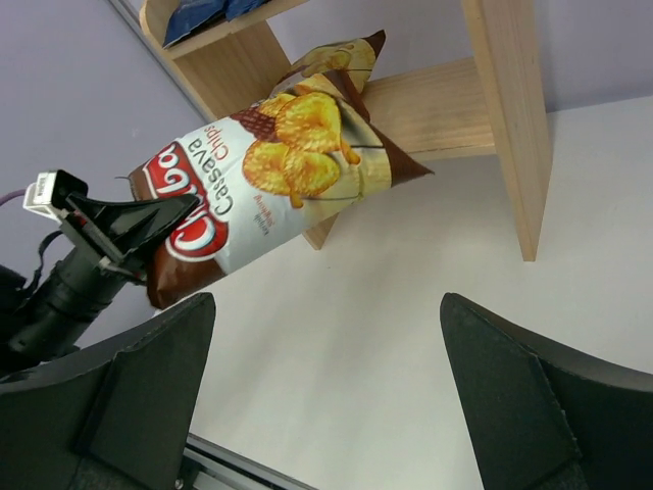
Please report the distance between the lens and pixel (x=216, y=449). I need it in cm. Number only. 61.4
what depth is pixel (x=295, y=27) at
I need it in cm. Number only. 80.5
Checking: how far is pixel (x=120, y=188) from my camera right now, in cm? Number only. 90.5
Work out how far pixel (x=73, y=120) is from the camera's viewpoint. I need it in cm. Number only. 82.2
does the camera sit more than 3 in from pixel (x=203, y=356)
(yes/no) yes
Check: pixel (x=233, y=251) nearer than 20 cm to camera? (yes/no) no
